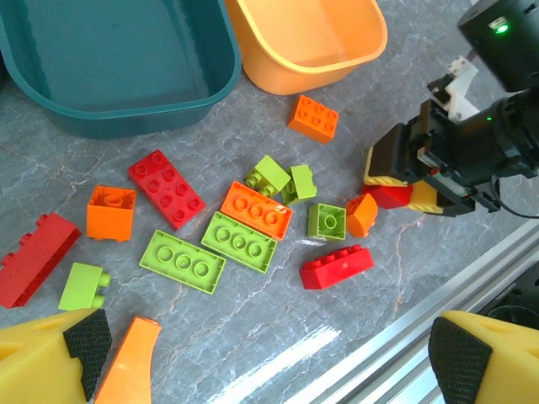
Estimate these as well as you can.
If the gripper were directly over the red brick at pixel x=337, y=266 but should be over the orange wedge at pixel x=126, y=366, which way should it shift to correct the error, right or left?
=> left
In a left-right flipped copy of this image, is the gripper to the left or right of the red brick at pixel x=337, y=266?
=> right
If I nudge the orange wedge at pixel x=126, y=366 horizontally to increase its separation from the gripper, does it move right or left?
=> left
Treating the picture as a map oriented with south at the top, which is further south: the red brick at pixel x=337, y=266 or the orange wedge at pixel x=126, y=366?
=> the red brick
